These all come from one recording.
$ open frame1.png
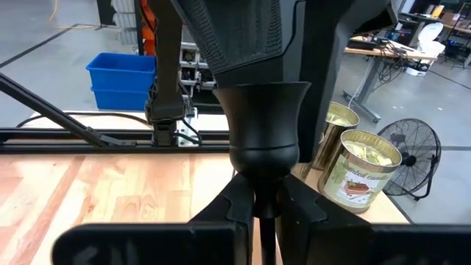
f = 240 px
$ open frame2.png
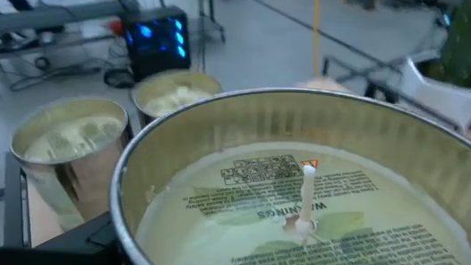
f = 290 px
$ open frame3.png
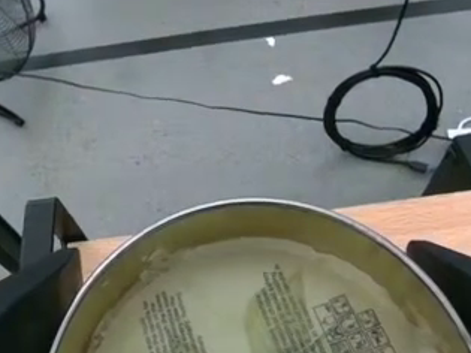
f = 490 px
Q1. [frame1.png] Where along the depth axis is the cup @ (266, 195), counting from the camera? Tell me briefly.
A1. Measured from the camera, the cup @ (266, 195) is 8.4 cm away.

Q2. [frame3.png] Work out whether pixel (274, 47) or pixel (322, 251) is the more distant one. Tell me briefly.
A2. Of the pair pixel (274, 47) and pixel (322, 251), the one farther out is pixel (274, 47).

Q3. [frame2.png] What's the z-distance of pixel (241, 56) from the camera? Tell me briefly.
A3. Looking through the camera, pixel (241, 56) is about 275.8 cm away.

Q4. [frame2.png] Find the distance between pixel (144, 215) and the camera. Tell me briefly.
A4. Along the camera's viewing axis, pixel (144, 215) is 7.5 cm out.

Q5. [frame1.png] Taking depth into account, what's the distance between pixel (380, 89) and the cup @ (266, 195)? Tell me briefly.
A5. The segment joining pixel (380, 89) and the cup @ (266, 195) has a length of 418.3 cm.

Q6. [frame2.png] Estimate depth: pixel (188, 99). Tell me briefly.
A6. Seen from the camera, pixel (188, 99) lies at a depth of 27.7 cm.

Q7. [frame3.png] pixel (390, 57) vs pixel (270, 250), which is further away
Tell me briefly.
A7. Measured from the camera, the farther of pixel (390, 57) and pixel (270, 250) is pixel (390, 57).

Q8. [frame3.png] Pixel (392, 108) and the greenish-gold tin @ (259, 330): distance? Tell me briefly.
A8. The distance separating pixel (392, 108) and the greenish-gold tin @ (259, 330) is roughly 133.8 cm.

